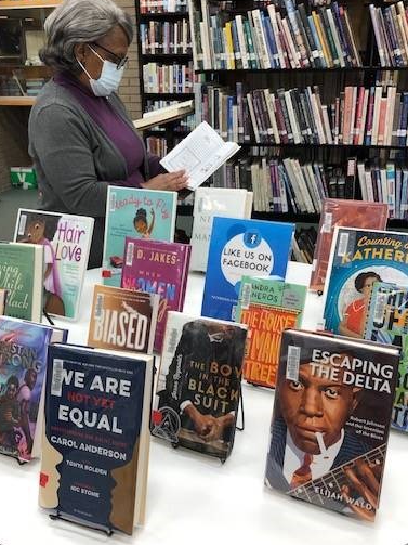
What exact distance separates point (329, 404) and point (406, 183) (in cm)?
273

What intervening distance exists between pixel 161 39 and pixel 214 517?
442 cm

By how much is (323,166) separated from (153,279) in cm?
247

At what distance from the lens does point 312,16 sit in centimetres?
301

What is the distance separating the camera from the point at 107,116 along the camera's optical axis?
1.83m

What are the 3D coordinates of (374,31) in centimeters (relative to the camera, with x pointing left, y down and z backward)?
(-93, -131, -300)

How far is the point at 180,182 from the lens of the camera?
1.90 m

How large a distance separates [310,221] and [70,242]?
262cm

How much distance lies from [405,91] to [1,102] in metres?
4.29

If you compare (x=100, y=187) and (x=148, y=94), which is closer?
(x=100, y=187)

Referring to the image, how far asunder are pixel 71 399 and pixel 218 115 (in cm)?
292

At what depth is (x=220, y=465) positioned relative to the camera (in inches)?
35.7

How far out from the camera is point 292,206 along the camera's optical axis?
3.56 m

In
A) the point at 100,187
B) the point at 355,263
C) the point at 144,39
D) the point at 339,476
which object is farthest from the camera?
the point at 144,39

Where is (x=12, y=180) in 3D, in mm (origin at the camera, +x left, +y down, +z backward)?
(2261, -1085, -6295)

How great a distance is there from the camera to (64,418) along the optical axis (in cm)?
80

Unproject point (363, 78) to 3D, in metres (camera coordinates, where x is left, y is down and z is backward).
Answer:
(-0.97, -1.18, -3.34)

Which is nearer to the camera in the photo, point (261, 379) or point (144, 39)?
point (261, 379)

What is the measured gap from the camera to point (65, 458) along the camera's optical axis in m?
0.80

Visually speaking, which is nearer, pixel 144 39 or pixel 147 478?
pixel 147 478

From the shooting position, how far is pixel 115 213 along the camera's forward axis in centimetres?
145

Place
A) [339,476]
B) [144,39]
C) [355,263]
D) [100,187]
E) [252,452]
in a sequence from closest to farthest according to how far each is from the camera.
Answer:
[339,476]
[252,452]
[355,263]
[100,187]
[144,39]

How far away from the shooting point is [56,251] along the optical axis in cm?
133
